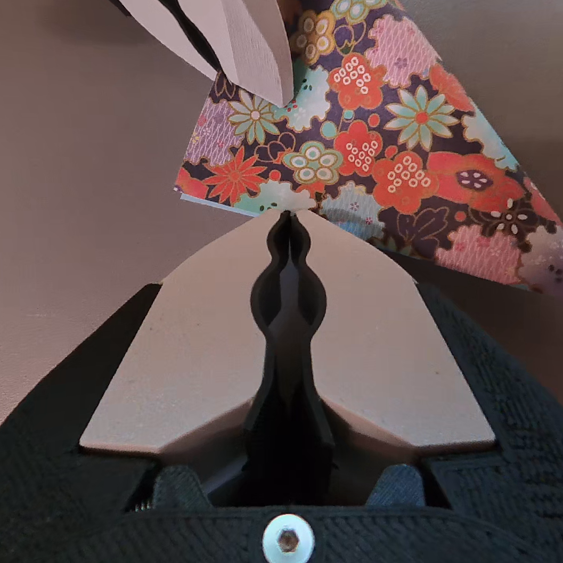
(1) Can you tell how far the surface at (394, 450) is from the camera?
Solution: 65 millimetres
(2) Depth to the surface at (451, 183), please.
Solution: 123 millimetres
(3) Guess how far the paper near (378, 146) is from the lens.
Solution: 131 millimetres
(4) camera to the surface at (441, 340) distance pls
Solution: 81 millimetres
